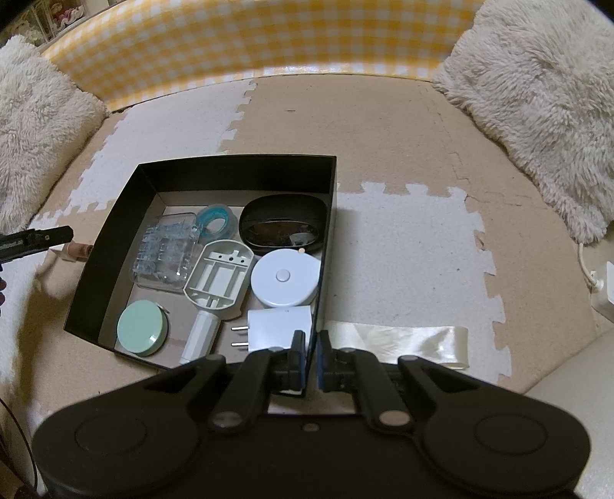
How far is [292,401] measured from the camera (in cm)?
19.2

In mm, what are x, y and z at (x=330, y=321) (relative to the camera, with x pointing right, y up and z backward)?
(14, -44, -222)

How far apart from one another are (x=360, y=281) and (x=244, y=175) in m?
0.14

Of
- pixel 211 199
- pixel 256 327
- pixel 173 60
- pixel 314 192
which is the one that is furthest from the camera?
pixel 173 60

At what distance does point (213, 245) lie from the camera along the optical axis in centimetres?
23.9

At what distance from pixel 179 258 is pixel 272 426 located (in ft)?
0.74

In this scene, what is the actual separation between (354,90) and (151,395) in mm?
466

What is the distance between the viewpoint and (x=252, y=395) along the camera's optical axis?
0.07 meters

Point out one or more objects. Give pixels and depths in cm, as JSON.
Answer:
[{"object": "tube", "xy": [78, 250], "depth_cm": 25.9}, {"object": "box", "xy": [214, 169], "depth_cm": 24.0}, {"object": "plug", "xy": [277, 326], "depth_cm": 19.8}]

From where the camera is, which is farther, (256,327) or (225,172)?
(225,172)

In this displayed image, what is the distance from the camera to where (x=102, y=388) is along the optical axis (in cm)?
20.2

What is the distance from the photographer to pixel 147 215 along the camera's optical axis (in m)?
0.26

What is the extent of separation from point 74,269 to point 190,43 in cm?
40.9

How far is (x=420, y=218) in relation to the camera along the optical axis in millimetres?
265

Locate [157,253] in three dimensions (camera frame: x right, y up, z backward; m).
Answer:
(-0.146, 0.012, -0.239)

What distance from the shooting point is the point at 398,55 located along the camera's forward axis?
1.240 ft

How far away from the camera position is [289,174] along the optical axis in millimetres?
237
